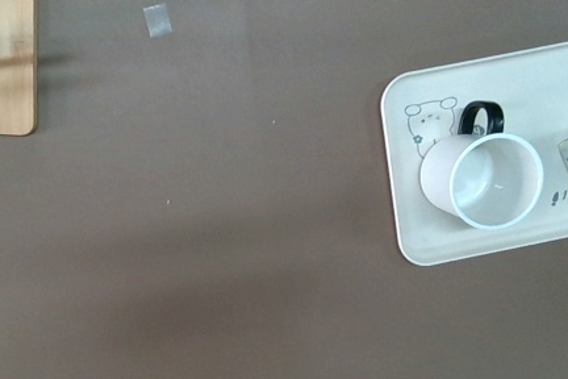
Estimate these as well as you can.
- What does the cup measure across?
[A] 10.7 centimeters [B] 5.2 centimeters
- A
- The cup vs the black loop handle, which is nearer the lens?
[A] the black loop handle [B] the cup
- A
